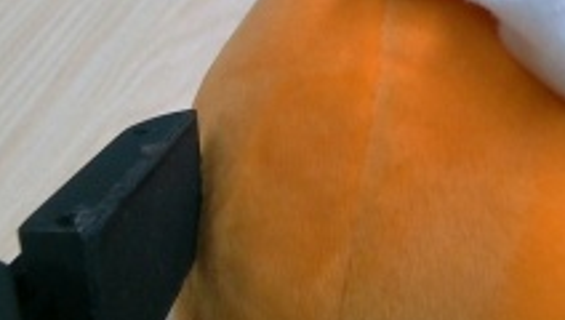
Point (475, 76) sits 6.9 cm from the camera.
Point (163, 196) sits 8.3 cm from the camera.
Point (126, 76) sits 24.1 cm from the camera.
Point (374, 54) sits 7.4 cm from the camera.
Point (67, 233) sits 6.6 cm from the camera.
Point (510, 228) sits 6.6 cm from the camera.
